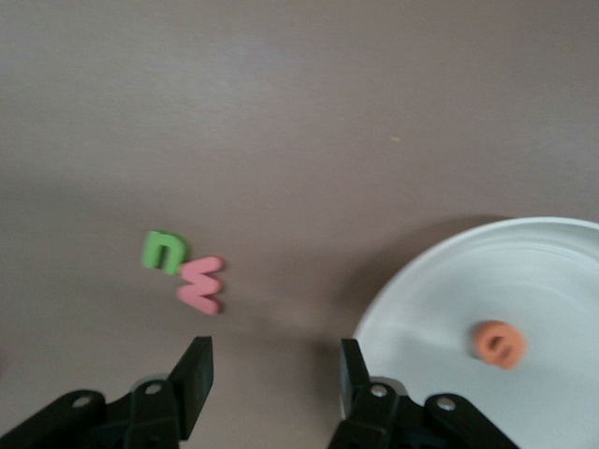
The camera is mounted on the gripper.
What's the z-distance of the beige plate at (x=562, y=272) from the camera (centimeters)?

About 20.1 cm

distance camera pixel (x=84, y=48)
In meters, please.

About 0.216 m

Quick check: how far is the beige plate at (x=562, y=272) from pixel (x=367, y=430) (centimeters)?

About 17.2 cm

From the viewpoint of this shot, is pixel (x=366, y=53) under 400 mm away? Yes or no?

Yes

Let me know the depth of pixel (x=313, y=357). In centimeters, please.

About 22.7 cm

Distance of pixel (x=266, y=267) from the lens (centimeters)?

About 22.3 cm

